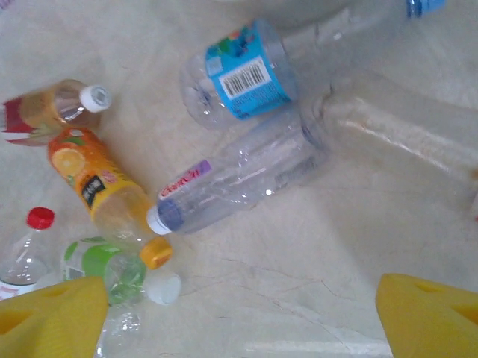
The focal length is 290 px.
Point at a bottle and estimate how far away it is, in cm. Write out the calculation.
Position in the image: (35, 115)
Edges: (46, 87), (61, 130)
Span in the image = sqrt((61 - 46)^2 + (130 - 87)^2) = 46 px
True span: about 5.5 cm
Depth = focal length * true span / span in the image = 290 * 5.5 / 46 = 34.7 cm
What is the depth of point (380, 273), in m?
0.23
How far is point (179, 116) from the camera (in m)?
0.33
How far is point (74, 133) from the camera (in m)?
0.35
